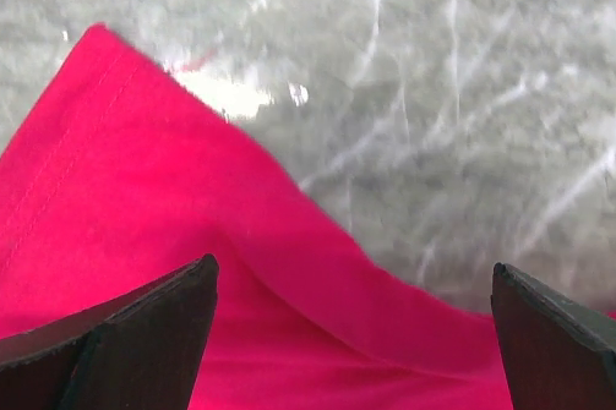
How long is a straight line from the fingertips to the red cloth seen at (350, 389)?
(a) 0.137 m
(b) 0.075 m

b

